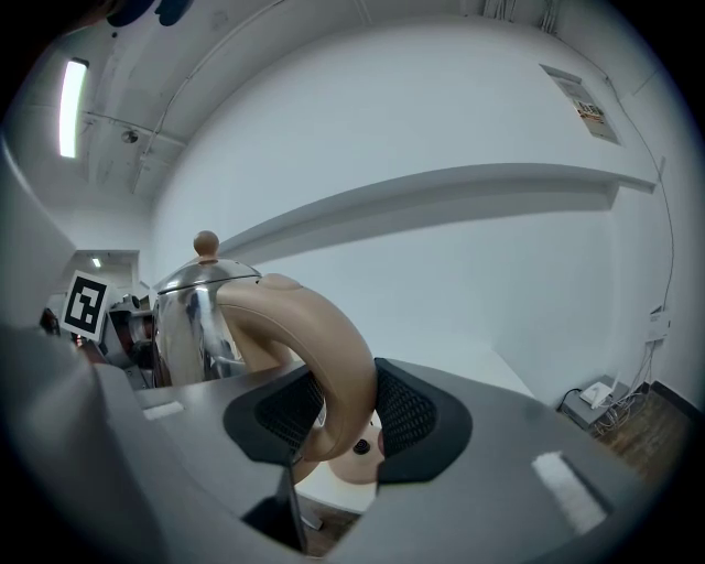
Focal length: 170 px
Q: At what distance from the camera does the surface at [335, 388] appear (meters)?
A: around 0.084 meters
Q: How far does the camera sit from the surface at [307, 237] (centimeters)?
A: around 79.3 centimeters
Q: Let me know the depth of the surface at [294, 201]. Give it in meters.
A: around 0.689 meters
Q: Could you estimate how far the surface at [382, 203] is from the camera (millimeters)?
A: around 660 millimeters
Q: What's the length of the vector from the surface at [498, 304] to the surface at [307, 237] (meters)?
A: around 0.910 meters
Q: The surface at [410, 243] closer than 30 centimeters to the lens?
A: no
